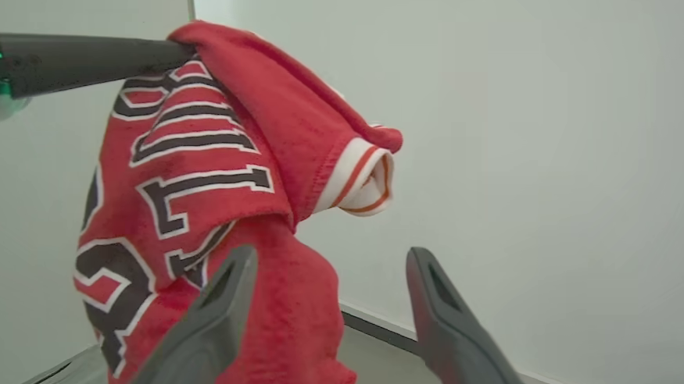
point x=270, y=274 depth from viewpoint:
165 millimetres
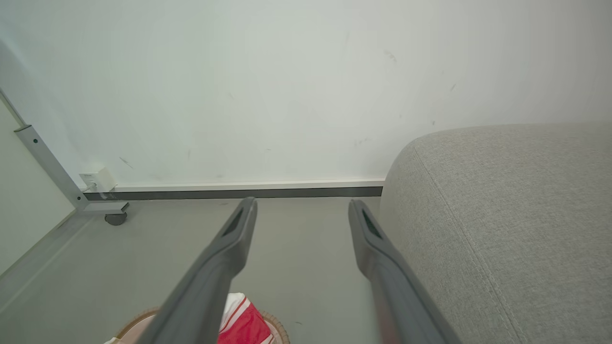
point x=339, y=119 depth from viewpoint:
653 millimetres
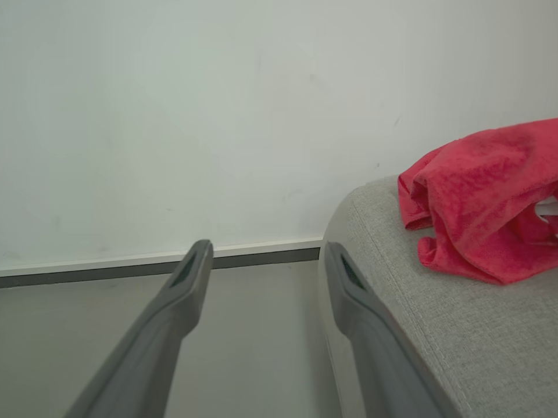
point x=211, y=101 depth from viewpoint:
547 millimetres
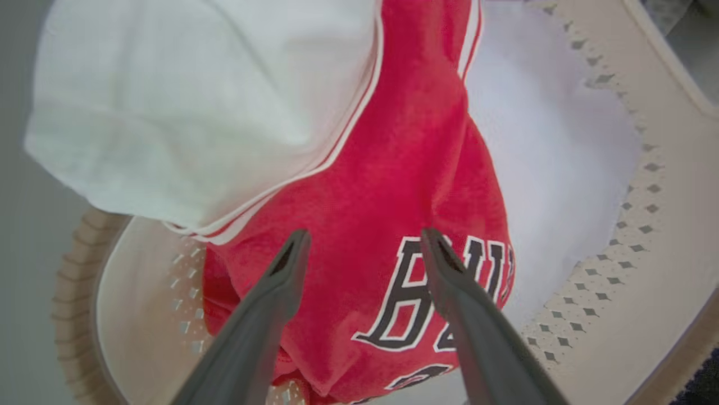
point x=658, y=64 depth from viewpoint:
121 millimetres
